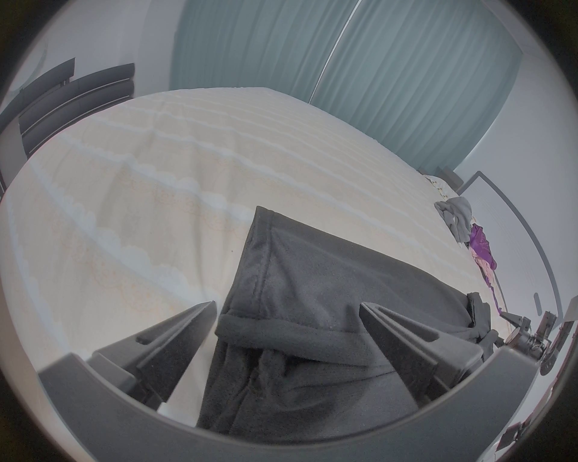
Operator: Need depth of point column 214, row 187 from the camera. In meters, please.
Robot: 0.134 meters.
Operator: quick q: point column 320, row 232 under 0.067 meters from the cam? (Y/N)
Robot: N.
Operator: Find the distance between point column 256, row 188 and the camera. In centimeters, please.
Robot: 15.6 centimeters.
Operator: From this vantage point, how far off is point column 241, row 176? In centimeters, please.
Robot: 15.7 centimeters.
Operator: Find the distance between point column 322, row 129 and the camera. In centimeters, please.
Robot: 43.0 centimeters.
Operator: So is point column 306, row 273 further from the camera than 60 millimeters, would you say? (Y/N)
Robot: Y.
